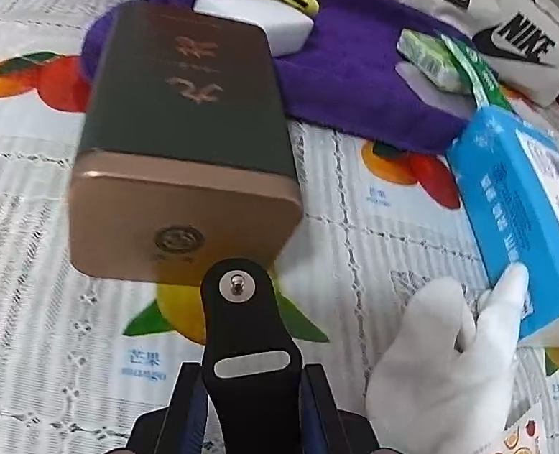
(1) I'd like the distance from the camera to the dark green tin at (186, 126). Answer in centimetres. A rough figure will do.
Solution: It's 15 centimetres away.
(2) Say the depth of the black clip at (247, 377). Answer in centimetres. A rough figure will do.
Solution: I'd estimate 11 centimetres.
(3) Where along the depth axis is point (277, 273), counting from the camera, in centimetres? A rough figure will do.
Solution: It's 20 centimetres away.
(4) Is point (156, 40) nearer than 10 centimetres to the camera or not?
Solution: No.
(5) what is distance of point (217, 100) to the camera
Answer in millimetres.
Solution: Depth: 162 millimetres.
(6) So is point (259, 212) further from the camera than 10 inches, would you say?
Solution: No.
